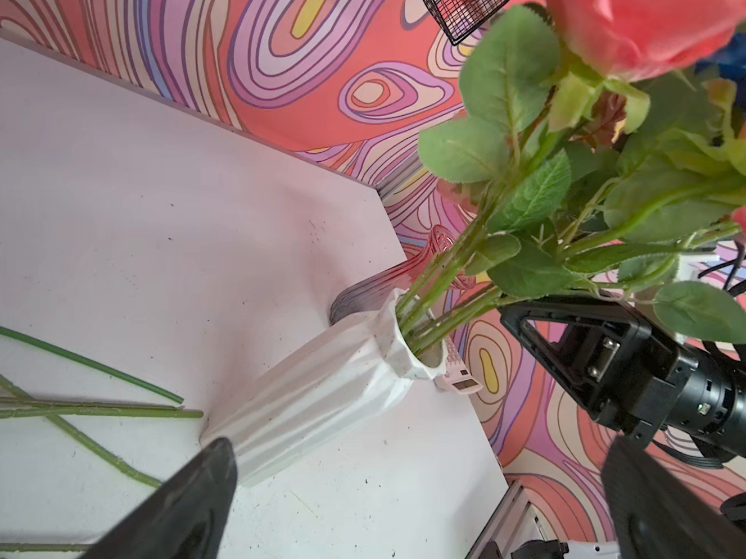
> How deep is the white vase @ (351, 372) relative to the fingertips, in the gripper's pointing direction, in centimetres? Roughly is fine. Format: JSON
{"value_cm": 15}
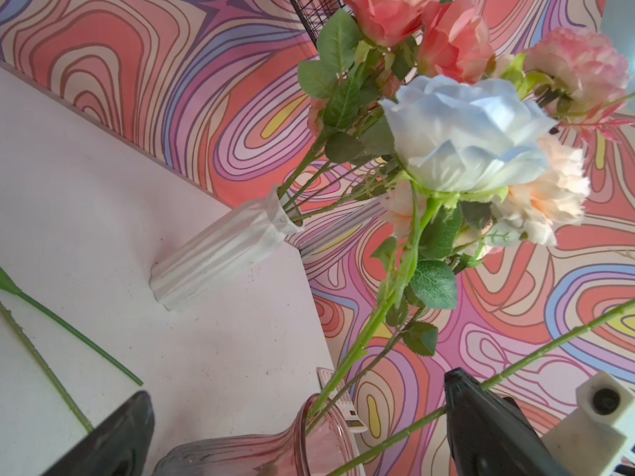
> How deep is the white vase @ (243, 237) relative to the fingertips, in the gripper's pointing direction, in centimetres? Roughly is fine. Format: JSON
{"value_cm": 30}
